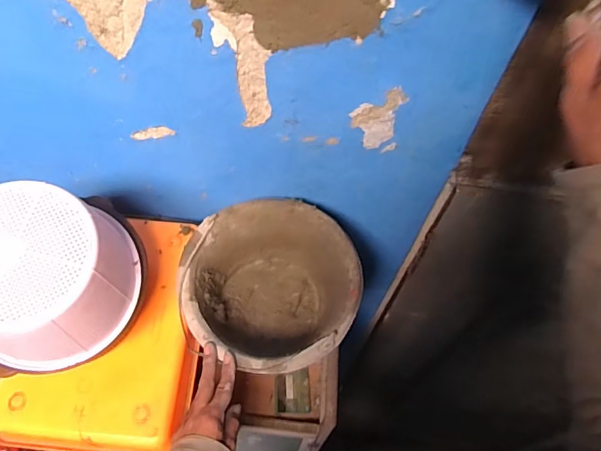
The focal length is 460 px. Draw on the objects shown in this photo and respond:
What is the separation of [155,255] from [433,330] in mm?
729

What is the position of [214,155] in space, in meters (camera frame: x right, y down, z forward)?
(-0.126, -0.098, 0.661)

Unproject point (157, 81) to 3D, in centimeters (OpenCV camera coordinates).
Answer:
(-17.7, -17.4, 56.6)

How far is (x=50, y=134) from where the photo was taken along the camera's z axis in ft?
2.115

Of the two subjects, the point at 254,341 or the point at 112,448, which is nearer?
the point at 112,448

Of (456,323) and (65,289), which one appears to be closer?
(65,289)

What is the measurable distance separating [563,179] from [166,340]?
1.589 ft

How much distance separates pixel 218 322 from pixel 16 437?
30.4 cm

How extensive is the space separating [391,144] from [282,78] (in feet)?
0.561

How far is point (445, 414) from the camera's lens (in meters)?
1.225

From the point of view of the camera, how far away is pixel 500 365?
3.438 feet

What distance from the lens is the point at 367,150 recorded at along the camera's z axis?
0.642 m

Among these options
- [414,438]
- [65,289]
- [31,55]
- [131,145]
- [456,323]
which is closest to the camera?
[65,289]

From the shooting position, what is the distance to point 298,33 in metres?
0.509

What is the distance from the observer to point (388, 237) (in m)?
0.783

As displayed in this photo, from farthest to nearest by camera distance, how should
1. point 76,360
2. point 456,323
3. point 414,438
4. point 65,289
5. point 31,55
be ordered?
point 414,438 > point 456,323 > point 31,55 > point 76,360 > point 65,289

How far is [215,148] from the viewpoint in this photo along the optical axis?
65.2 cm

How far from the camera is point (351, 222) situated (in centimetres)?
76.2

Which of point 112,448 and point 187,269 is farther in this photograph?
point 187,269

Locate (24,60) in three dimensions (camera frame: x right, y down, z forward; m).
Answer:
(-0.338, -0.199, 0.548)

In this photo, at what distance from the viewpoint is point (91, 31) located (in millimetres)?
515

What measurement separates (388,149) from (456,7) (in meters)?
0.191

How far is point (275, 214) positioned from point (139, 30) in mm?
302
